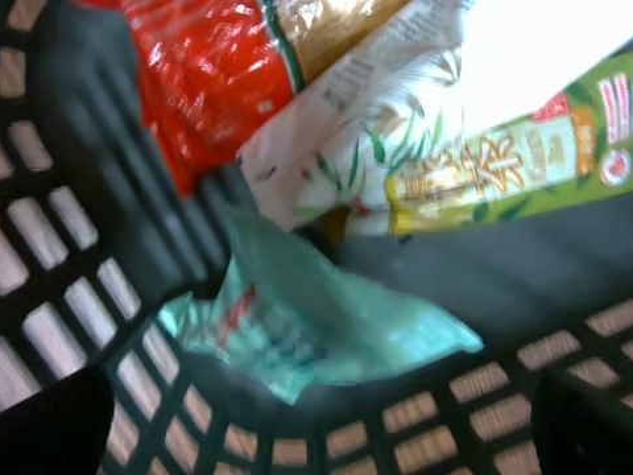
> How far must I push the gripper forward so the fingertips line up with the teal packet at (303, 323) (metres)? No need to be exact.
About 0.04 m
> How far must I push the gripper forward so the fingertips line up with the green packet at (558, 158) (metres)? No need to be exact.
About 0.09 m
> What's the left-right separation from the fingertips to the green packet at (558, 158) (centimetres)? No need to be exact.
9 cm to the right
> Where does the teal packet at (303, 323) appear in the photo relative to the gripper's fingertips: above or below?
Above
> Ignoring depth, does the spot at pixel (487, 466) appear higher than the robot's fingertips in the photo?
No
